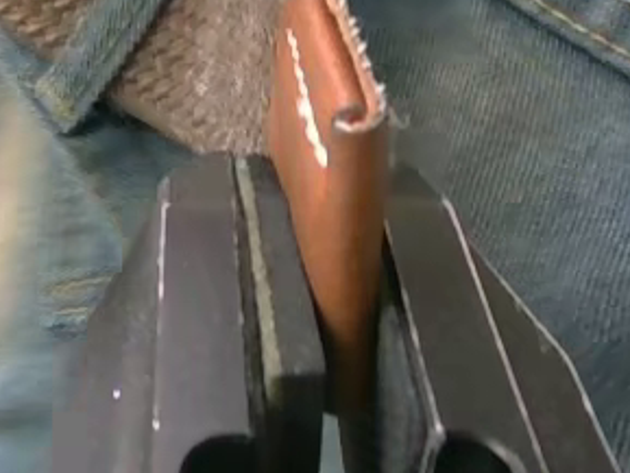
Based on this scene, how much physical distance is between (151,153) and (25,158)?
0.151 ft

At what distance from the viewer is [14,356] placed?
182 millimetres

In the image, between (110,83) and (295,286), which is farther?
(110,83)

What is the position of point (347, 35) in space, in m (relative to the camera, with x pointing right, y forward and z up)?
(0.002, 0.069, 0.016)

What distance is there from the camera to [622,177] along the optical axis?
0.459 feet

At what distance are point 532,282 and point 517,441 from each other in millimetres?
83

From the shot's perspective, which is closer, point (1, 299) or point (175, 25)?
point (175, 25)

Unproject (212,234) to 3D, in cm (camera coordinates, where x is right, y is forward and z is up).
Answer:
(-0.9, 7.0, 0.0)

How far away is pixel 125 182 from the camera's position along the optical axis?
0.174m

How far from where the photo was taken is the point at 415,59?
166 mm

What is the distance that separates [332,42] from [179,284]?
22 millimetres

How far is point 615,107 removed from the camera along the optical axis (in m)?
0.145

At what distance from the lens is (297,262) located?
71mm

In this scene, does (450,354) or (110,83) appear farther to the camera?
(110,83)

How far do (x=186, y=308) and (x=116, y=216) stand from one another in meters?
0.117

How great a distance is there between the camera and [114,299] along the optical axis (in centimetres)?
6.7

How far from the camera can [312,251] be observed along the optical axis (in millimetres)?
69

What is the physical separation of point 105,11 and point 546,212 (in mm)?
85

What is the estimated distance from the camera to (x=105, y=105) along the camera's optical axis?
6.55 inches

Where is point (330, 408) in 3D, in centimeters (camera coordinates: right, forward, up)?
(0.1, 7.3, -1.4)

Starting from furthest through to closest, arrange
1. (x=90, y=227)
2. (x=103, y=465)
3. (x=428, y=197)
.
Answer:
(x=90, y=227)
(x=428, y=197)
(x=103, y=465)

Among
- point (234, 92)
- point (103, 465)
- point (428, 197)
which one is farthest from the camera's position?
point (234, 92)

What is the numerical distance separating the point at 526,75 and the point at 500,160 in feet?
0.055
